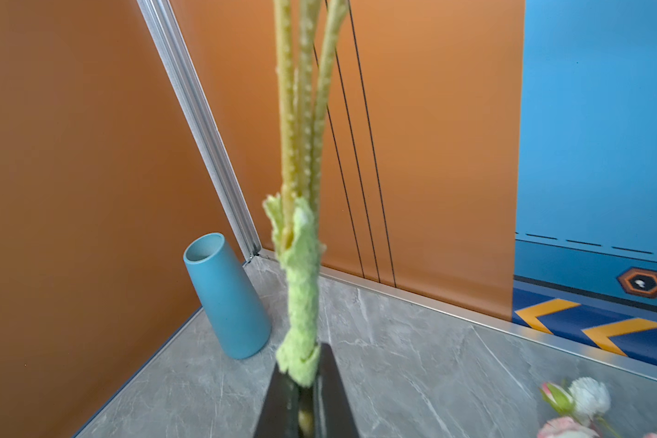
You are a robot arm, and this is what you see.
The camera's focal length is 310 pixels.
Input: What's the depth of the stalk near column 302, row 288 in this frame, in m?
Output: Roughly 0.072 metres from the viewpoint.
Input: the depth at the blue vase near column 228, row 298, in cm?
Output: Roughly 51.5 centimetres.
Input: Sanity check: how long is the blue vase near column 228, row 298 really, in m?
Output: 0.223 metres.
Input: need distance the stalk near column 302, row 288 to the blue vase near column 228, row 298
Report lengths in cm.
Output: Close to 48.9 centimetres.
